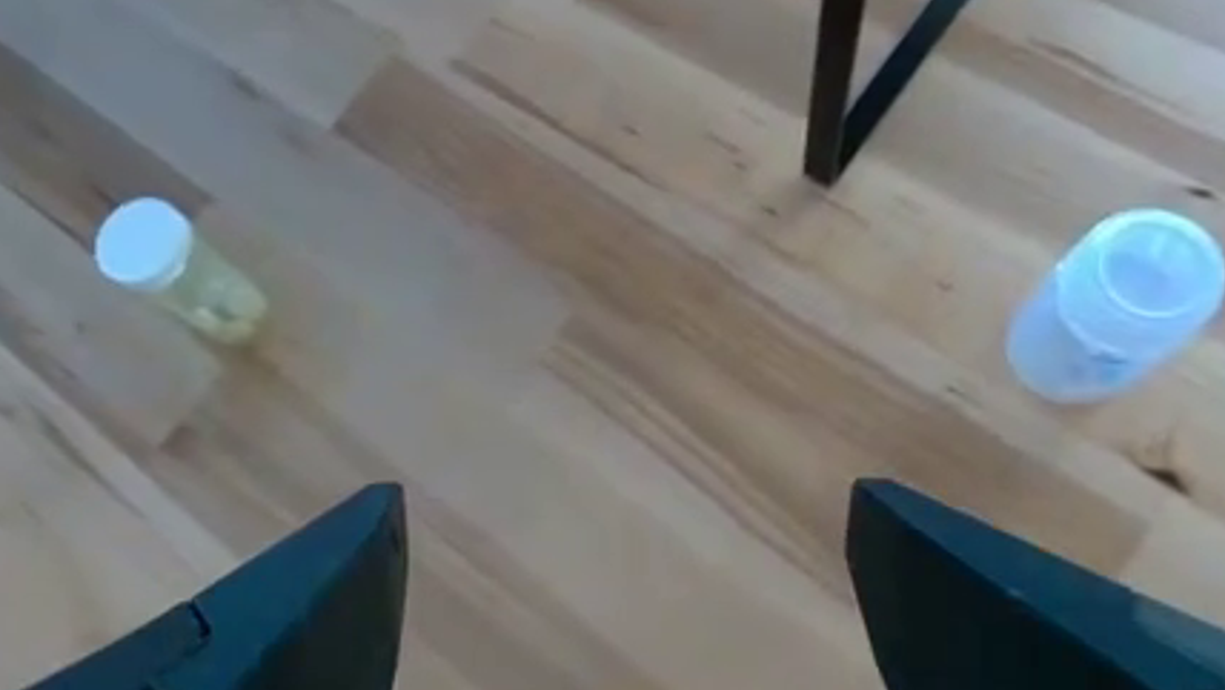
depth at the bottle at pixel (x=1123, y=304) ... 21.0 cm.
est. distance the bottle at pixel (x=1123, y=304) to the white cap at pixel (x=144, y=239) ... 25.3 cm.
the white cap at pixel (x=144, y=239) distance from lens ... 26.2 cm.
